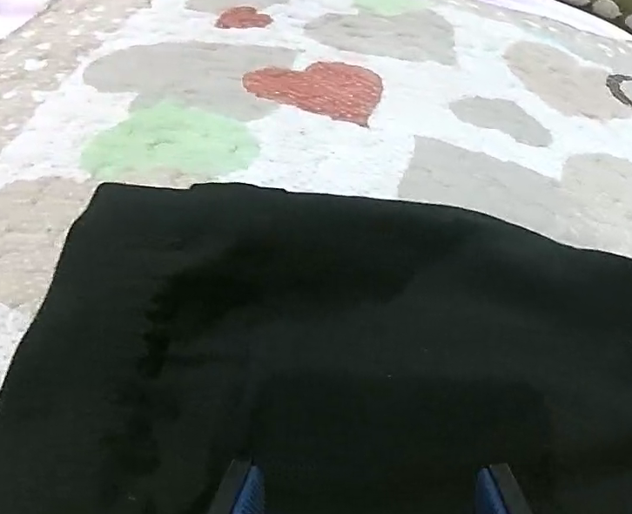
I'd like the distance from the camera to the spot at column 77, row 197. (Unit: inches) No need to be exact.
10 in

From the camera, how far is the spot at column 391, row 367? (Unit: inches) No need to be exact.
6 in

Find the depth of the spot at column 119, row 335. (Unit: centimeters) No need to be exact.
15 cm

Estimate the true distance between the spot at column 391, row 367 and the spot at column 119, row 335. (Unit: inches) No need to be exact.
3 in

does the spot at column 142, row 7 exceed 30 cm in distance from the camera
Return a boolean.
true

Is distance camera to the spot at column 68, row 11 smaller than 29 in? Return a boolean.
true

